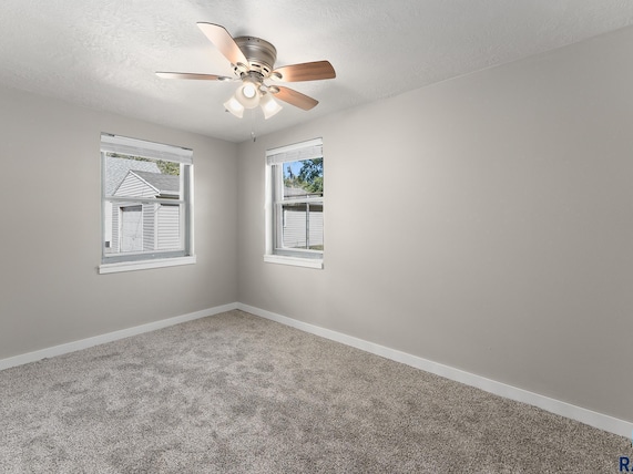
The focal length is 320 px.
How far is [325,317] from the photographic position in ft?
11.5

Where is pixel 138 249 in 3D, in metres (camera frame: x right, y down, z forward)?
(-2.08, 0.15, 3.66)

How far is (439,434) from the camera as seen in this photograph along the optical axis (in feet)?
6.17

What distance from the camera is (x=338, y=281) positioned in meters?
3.35

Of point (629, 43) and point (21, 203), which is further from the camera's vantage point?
point (21, 203)

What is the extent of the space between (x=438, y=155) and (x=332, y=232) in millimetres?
1295

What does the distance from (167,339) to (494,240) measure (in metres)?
3.26

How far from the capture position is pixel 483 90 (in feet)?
7.81

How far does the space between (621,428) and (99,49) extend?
13.3 feet

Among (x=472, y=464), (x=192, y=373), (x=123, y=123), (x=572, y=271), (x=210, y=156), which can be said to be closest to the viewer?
(x=472, y=464)

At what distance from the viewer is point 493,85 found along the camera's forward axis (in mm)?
2336

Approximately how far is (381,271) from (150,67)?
2532 mm

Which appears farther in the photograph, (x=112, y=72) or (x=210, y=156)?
(x=210, y=156)

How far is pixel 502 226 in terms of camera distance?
2319 millimetres

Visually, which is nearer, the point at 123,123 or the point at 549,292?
the point at 549,292

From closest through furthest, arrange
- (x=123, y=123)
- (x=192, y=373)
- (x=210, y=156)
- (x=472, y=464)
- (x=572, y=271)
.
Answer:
1. (x=472, y=464)
2. (x=572, y=271)
3. (x=192, y=373)
4. (x=123, y=123)
5. (x=210, y=156)

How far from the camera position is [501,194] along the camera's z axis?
2.32m

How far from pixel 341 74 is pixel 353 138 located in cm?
78

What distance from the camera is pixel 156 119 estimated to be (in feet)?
11.3

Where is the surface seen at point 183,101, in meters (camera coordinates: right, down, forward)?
(-1.25, -1.27, 2.95)

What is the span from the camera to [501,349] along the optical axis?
2.34 m

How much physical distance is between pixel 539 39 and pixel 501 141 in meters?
0.63

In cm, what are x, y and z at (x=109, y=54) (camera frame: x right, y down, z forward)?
(-143, -126, 216)
